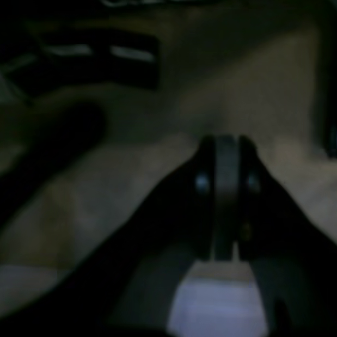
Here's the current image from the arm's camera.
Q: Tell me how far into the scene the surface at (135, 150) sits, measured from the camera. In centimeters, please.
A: 86.2
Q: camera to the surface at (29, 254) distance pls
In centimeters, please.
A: 127.8
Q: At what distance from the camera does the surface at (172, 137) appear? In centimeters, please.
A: 80.6
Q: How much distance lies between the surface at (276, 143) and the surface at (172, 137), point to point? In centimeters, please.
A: 27.9
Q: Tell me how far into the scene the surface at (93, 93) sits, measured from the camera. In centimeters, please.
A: 78.8
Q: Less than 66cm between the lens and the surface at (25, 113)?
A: No
